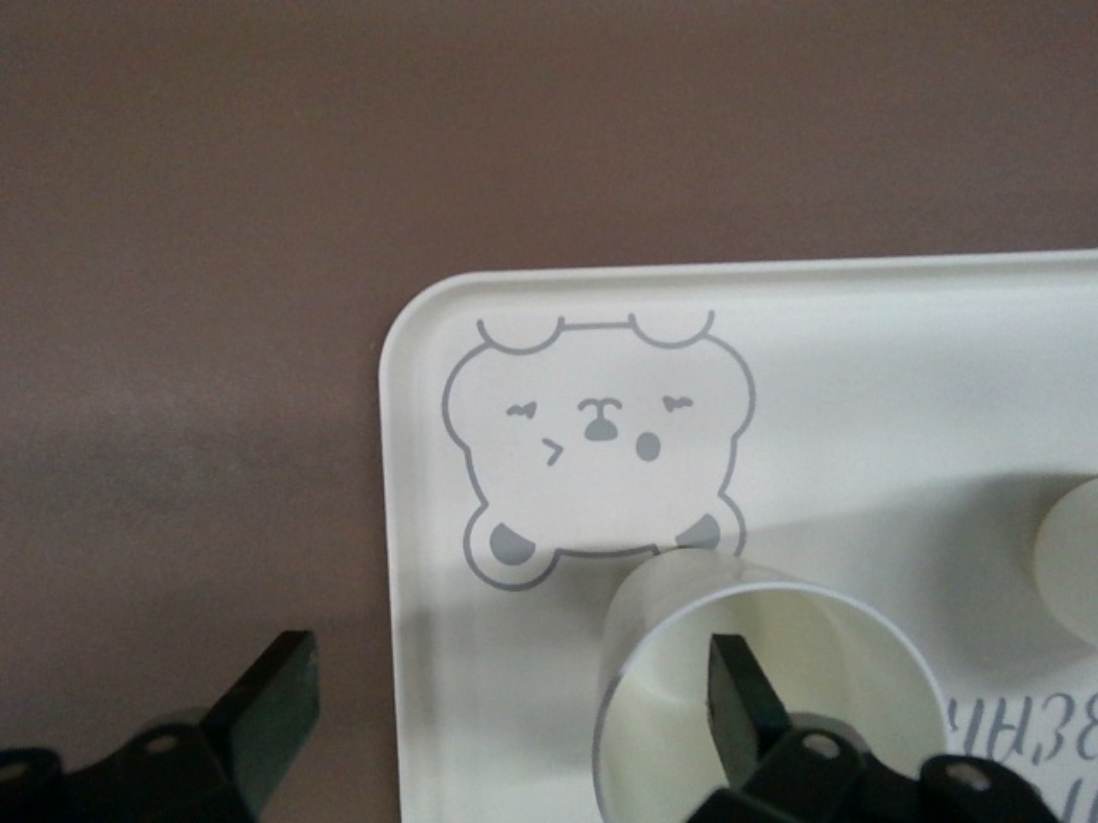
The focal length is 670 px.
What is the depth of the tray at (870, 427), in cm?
22.4
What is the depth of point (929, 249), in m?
0.224
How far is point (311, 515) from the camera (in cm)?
22.4
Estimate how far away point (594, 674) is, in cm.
22.2
